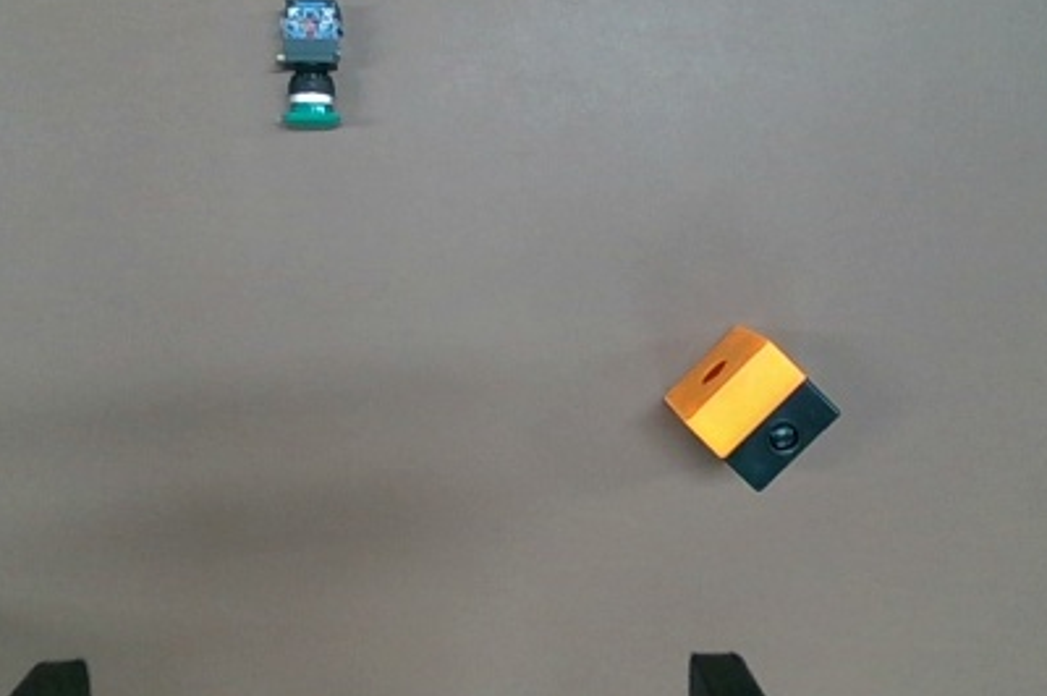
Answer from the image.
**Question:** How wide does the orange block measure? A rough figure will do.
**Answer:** It measures about 71mm.

